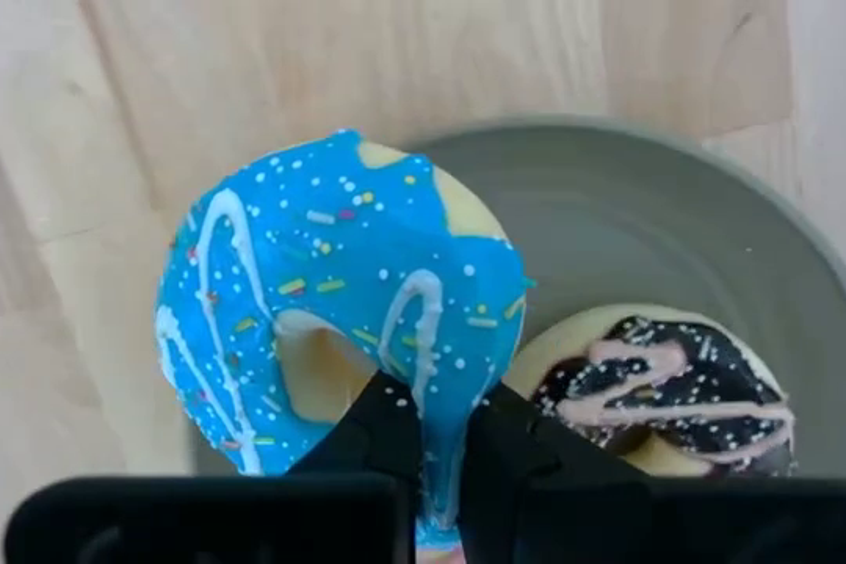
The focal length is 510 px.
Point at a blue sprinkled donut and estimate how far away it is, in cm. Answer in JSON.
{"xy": [332, 243], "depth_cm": 8.6}
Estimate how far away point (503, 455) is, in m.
0.064
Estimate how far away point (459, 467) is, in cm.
8.3
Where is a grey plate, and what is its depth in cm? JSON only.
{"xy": [643, 224], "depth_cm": 14.6}
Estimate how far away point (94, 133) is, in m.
0.152
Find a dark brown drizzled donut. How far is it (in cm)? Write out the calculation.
Pixel: (712, 408)
Edge pixels: (559, 362), (792, 420)
Apparent size = sqrt((792 - 559)^2 + (420 - 362)^2) = 240 px
Real size: about 6.0 cm
Distance = focal length * real size / apparent size = 510 * 6.0 / 240 = 12.8 cm
